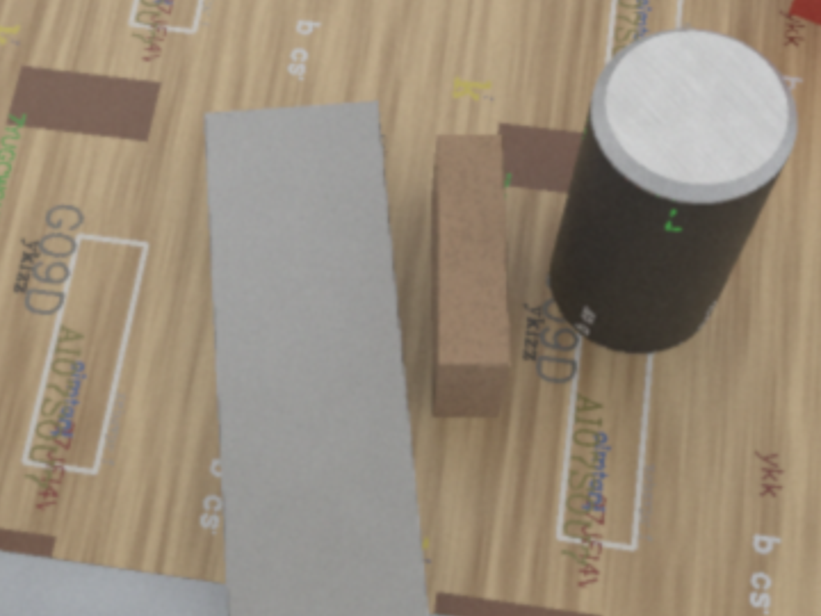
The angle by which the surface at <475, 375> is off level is 89°.
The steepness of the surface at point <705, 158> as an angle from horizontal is 0°.
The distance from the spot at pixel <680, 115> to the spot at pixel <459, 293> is 10.2 cm.
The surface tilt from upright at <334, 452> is 90°.
